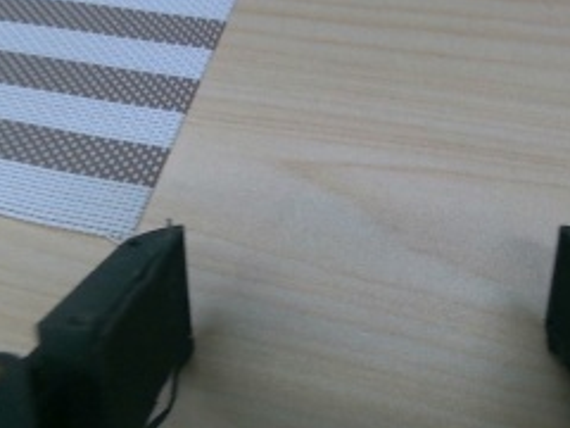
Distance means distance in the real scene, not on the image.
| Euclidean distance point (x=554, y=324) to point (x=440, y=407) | 2.7 cm. |
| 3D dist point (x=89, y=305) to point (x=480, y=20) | 12.9 cm. |
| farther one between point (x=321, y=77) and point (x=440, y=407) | Point (x=321, y=77). |
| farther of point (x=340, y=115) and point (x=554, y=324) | Point (x=340, y=115). |
